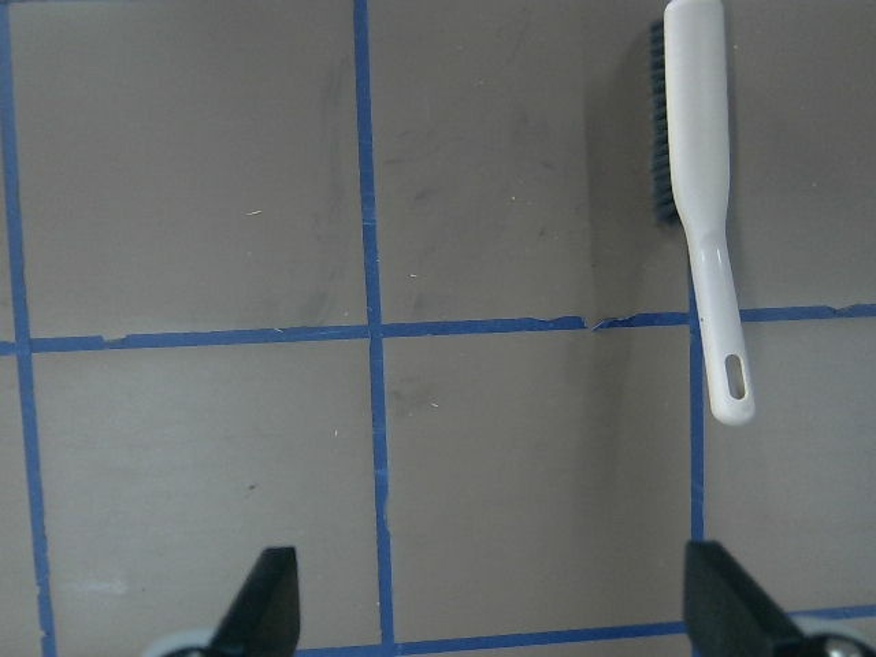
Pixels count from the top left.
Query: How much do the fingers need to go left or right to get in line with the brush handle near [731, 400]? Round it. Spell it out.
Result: right: sixteen centimetres
